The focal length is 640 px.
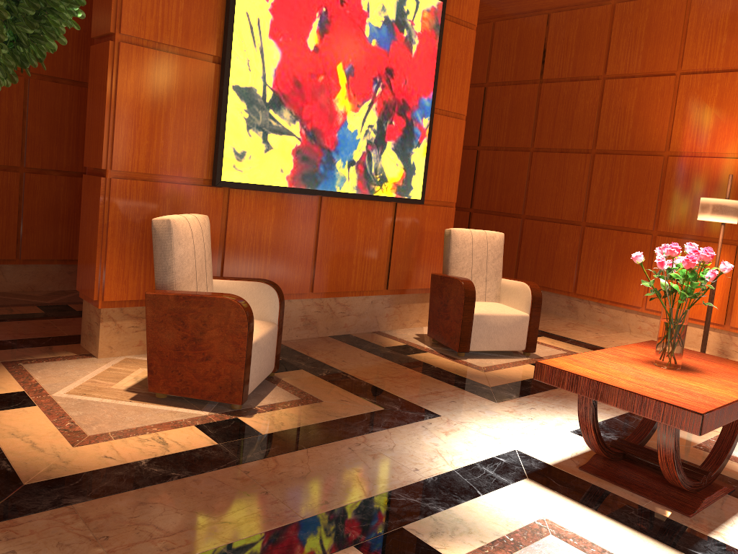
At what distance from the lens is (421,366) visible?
15.0 feet

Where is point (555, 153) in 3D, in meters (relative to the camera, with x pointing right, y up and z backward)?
(2.15, 1.13, -7.36)

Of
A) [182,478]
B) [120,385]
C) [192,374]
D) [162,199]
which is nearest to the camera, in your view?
[182,478]

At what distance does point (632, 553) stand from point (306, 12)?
12.4 feet

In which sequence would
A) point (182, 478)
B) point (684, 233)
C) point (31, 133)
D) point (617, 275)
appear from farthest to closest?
point (617, 275) > point (684, 233) > point (31, 133) > point (182, 478)

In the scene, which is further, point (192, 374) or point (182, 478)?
point (192, 374)

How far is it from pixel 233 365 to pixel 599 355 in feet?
5.98

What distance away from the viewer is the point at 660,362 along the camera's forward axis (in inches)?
118

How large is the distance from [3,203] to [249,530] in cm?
438

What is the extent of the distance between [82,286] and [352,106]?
2.30 m

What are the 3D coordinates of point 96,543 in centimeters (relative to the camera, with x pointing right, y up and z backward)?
(-88, -94, -206)

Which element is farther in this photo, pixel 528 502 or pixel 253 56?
pixel 253 56

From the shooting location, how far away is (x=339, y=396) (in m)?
3.74

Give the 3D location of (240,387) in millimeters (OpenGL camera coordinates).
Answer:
(-663, -701, -3289)

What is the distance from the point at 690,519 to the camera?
266cm

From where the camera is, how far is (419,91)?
5316mm

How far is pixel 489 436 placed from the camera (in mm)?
3348

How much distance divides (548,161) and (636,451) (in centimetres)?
488

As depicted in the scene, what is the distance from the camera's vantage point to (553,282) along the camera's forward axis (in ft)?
24.1

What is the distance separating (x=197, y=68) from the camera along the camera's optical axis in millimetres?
4087

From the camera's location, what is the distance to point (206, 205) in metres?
4.26

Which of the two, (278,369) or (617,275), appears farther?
(617,275)

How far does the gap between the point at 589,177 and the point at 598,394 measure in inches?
192
